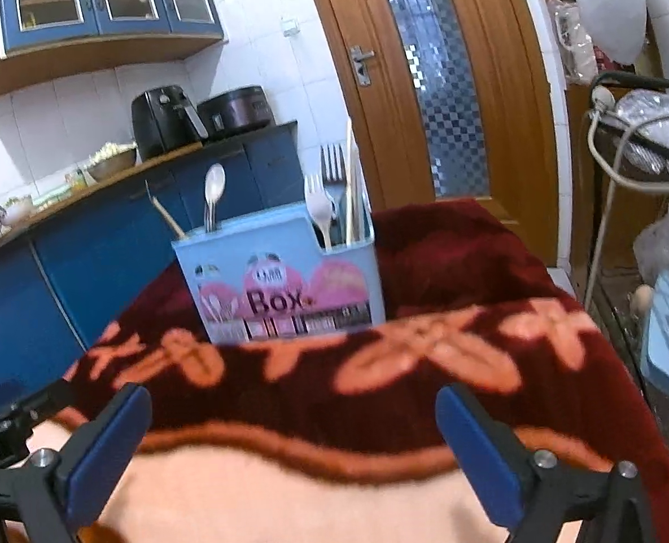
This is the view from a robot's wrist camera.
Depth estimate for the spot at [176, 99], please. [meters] It's roughly 1.088 m from the lens.
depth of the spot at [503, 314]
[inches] 10.9 in from the camera.
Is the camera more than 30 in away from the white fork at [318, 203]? No.
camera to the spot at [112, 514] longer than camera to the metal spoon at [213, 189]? No.
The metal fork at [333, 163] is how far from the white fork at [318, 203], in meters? Roughly 0.042 m.
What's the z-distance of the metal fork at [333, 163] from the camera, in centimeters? Roughly 32.5 cm from the viewpoint.
